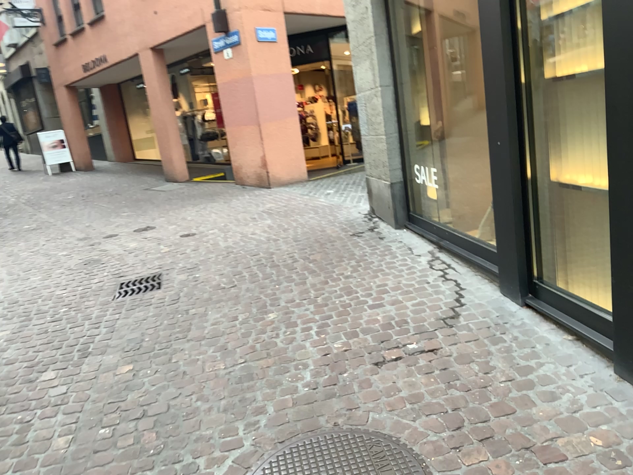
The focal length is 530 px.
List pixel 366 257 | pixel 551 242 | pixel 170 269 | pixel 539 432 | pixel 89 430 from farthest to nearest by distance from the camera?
pixel 170 269, pixel 366 257, pixel 551 242, pixel 89 430, pixel 539 432

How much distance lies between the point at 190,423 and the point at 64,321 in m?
1.98

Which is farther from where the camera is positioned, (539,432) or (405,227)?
(405,227)

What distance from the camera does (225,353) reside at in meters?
3.07

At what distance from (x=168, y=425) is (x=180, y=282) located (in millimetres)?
2128

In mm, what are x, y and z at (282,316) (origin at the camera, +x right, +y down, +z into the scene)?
(-190, 516, 3459)

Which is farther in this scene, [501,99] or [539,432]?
[501,99]

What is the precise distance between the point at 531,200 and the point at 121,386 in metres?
2.52

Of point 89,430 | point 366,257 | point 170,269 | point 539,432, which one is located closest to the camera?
point 539,432

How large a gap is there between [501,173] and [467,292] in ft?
2.69

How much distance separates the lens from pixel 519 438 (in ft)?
6.61

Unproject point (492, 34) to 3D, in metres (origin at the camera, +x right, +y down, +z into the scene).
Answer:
(0.95, -1.06, 2.77)

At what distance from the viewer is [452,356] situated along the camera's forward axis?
266 cm

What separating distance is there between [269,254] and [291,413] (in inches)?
101

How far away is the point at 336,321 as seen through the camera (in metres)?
3.26

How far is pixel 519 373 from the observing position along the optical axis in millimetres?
2414

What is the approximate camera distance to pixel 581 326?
2588 millimetres

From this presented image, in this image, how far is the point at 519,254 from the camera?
3.01 metres

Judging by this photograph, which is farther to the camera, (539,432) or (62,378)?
(62,378)

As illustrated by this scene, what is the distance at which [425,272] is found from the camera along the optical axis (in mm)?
3861

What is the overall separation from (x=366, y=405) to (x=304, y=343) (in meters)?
0.73

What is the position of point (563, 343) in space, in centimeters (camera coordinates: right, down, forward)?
(123, 52, 258)

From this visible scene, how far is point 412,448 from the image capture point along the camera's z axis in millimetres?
2072
